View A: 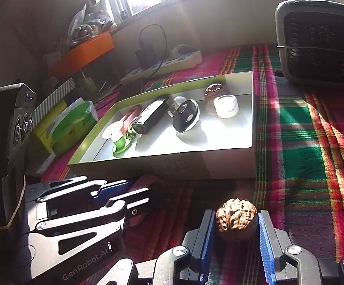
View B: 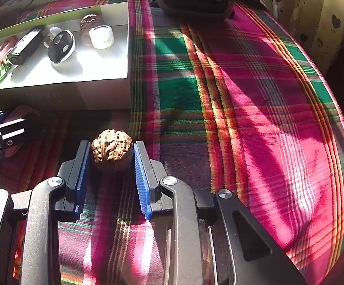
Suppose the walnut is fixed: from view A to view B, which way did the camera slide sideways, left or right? Right
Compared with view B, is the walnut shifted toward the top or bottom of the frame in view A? Bottom
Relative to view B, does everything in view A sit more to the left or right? Right
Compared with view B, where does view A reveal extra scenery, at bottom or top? Top
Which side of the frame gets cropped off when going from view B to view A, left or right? Right
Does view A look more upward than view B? Yes
